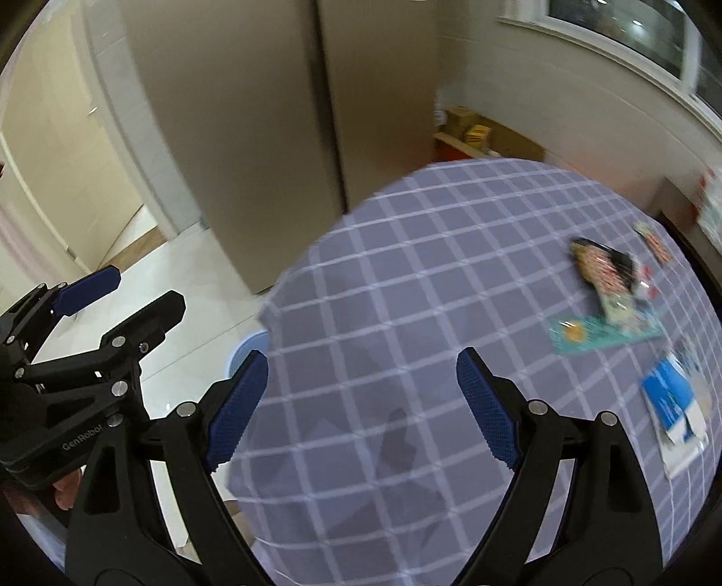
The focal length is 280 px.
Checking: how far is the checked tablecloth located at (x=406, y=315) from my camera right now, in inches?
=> About 6.9 in from the camera.
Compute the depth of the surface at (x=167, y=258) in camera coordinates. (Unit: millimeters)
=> Around 1244 mm.
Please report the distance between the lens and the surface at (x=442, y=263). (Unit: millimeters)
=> It's about 199 mm away.
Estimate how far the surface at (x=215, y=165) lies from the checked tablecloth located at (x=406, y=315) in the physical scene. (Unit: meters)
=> Straight line: 0.683 m.
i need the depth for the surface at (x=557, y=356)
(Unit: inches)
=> The depth is 5.8 in.
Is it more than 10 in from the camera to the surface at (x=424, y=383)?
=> No.
